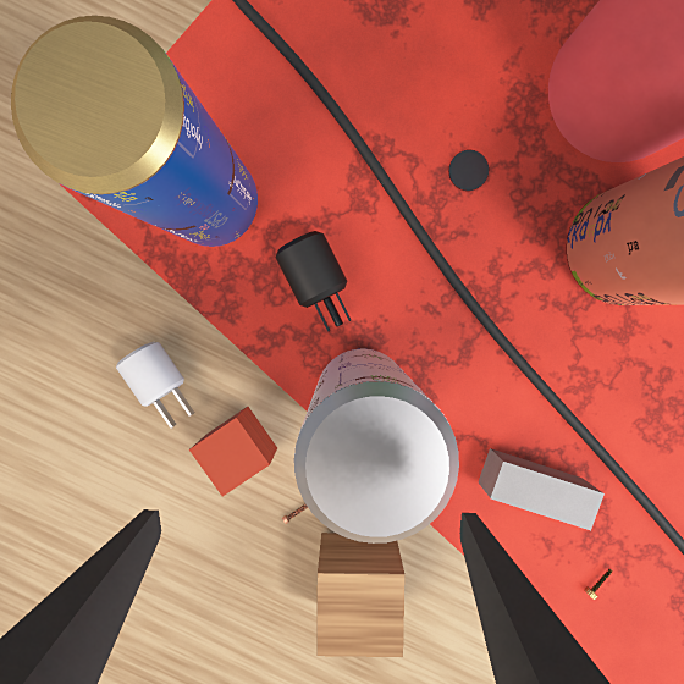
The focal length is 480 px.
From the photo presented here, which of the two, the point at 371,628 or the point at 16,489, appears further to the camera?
the point at 16,489

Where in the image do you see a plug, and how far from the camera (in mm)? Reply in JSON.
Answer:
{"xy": [313, 274], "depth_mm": 248}

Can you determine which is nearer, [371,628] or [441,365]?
[371,628]

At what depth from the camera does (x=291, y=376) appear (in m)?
0.28

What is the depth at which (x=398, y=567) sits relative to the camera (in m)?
0.25

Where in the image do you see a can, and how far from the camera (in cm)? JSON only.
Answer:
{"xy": [374, 451], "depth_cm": 15.0}

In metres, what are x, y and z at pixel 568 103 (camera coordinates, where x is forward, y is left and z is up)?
(0.253, -0.119, 0.126)

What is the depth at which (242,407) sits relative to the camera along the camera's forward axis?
285 millimetres

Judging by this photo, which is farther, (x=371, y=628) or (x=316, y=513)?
(x=371, y=628)

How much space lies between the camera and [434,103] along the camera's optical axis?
27.2 cm

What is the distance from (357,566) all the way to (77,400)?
18.8 cm

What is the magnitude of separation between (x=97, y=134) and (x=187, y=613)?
27.4cm

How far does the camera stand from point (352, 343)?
0.28 metres

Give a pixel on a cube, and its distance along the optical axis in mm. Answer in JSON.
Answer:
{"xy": [235, 451], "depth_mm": 255}

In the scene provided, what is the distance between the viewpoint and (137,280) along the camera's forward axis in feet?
0.92

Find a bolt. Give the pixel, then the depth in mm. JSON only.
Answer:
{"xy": [293, 514], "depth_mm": 286}

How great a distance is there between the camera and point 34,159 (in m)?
0.15

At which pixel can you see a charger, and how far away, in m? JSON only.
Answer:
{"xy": [153, 378], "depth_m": 0.261}

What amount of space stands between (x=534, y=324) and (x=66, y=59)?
249 mm

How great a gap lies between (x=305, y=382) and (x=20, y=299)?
174mm

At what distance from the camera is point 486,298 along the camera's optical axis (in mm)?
280

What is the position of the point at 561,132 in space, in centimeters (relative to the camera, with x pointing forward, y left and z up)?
(27.3, -12.4, 11.9)

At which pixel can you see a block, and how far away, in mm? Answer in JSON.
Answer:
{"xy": [540, 489], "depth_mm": 262}
